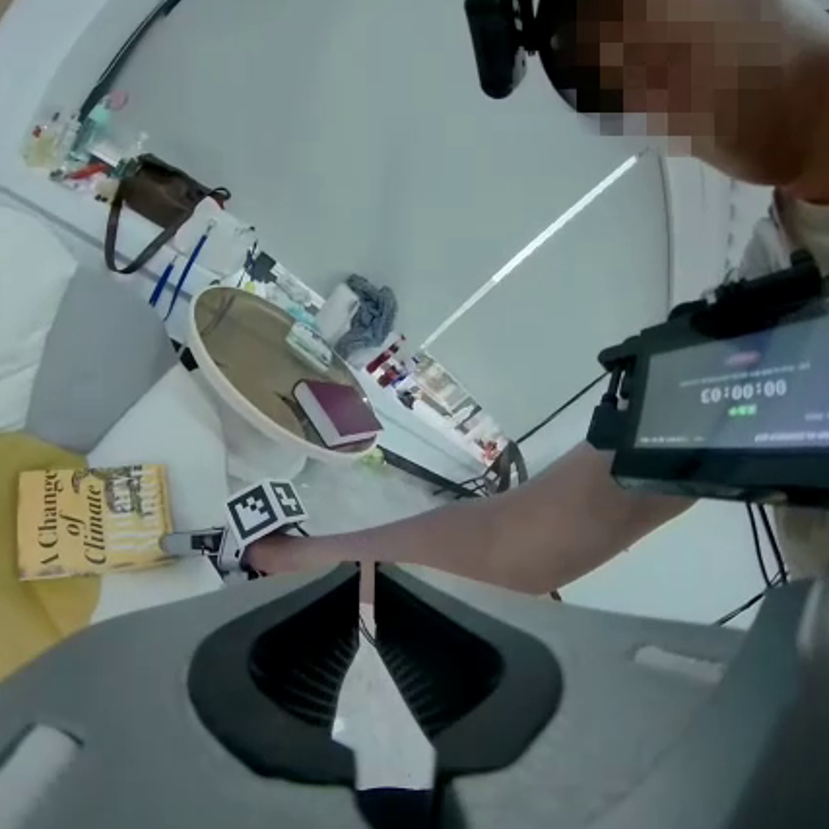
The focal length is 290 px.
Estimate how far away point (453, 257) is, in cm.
118.7
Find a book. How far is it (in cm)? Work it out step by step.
Location: (340, 416)
Endpoints: (318, 380), (358, 440)
Apparent span = sqrt((358 - 318)^2 + (440 - 380)^2) = 72 px
Real span: about 16.8 cm
Depth = focal length * real span / apparent span = 290 * 16.8 / 72 = 67.7 cm
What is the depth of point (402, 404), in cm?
150.2
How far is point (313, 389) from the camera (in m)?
0.628
